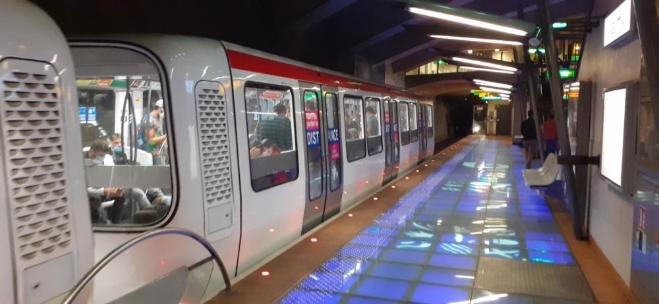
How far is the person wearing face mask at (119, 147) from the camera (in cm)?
434.8
